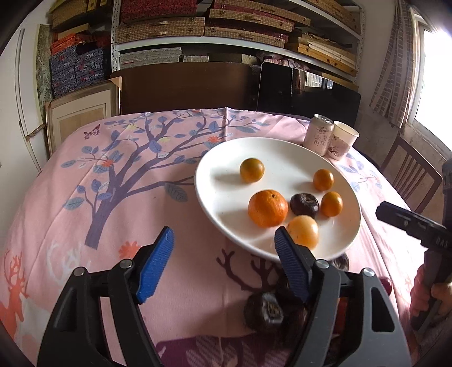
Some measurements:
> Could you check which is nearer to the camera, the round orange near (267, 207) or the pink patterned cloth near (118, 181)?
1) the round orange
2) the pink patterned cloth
1
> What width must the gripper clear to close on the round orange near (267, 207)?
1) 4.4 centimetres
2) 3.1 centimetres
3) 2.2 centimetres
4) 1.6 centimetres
1
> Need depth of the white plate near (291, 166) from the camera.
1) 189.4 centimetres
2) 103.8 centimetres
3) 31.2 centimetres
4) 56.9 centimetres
3
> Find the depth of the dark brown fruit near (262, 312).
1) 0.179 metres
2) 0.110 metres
2
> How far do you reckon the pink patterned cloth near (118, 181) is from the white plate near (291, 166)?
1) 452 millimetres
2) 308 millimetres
2
